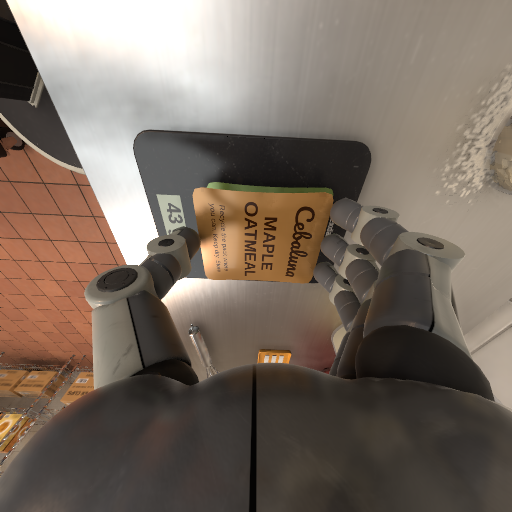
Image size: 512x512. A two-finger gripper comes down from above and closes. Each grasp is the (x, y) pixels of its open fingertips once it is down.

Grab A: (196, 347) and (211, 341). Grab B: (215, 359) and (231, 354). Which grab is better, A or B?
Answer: A

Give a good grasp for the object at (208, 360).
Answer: [[186, 338], [220, 350]]

